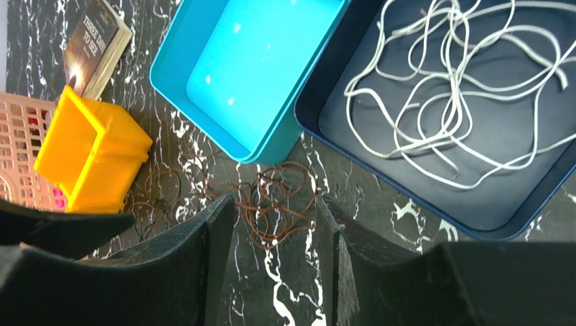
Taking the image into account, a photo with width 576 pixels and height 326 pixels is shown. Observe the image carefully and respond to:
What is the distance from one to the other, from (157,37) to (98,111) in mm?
138

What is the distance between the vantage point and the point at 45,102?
528 mm

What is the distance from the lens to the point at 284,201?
12.47 inches

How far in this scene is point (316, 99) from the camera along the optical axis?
0.909 feet

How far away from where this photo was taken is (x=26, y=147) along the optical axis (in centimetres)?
48.0

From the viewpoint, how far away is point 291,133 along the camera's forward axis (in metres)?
0.294

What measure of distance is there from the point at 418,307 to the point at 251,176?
30.3 cm

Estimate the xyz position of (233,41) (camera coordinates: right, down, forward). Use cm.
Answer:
(-6.7, -15.2, 35.8)

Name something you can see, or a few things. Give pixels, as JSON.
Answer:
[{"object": "navy bin", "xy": [319, 130]}, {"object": "pale white cable", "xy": [448, 89]}]

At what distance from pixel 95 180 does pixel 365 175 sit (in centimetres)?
33.9

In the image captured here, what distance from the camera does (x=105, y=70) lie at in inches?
18.42

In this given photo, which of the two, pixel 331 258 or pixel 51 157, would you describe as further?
pixel 51 157

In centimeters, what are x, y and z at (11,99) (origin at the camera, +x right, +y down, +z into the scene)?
(-46.3, -11.1, 48.6)

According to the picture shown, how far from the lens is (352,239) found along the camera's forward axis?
8.6 centimetres

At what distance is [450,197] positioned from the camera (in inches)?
9.43

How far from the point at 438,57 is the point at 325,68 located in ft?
0.313

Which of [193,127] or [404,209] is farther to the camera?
[193,127]

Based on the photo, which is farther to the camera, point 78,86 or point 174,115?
point 78,86
